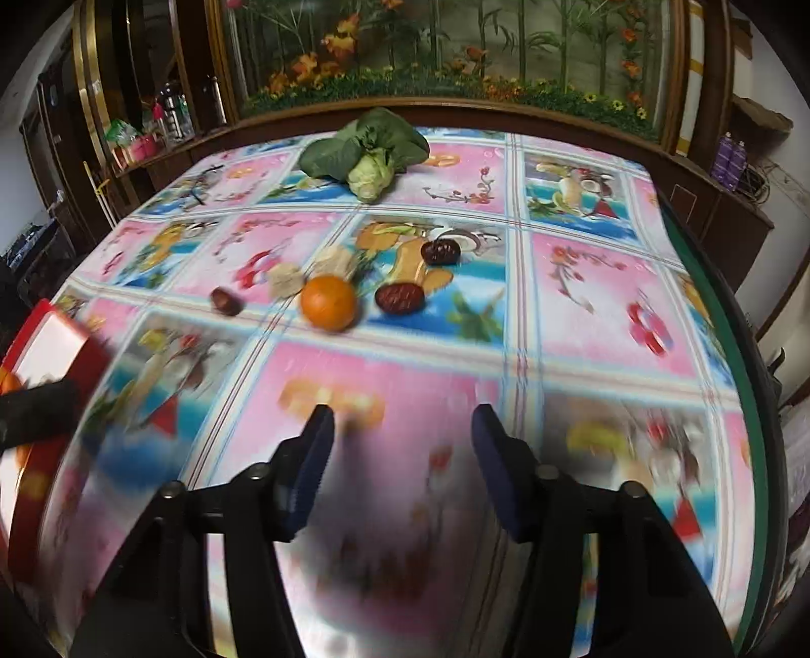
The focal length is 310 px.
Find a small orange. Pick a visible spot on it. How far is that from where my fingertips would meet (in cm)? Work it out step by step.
Where the fingertips would meet: pixel (404, 419), depth ≈ 12.9 cm
Small orange: pixel (327, 298), depth ≈ 15.0 cm
Ahead = object depth − fingertip depth = 15.0 − 12.9 = 2.1 cm
Right of the fingertips ≈ -3.7 cm
Down from the fingertips ≈ -5.4 cm
Total distance = √(ahead² + right² + down²) = √(2.1² + (-3.7)² + (-5.4)²) = 6.9 cm
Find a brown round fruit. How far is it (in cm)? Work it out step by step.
Pixel: (403, 298)
Opposite edges: (374, 298), (424, 298)
Size in pixels = 424 − 374 = 50 px
Actual size ≈ 2.7 cm
Distance from the camera = focal length × actual size ÷ size in pixels = 310 × 2.7 ÷ 50 = 16.7 cm
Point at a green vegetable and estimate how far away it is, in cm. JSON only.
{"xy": [378, 145], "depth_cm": 25.6}
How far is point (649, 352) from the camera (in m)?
0.144
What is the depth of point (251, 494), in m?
0.064
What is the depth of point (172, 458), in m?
0.118
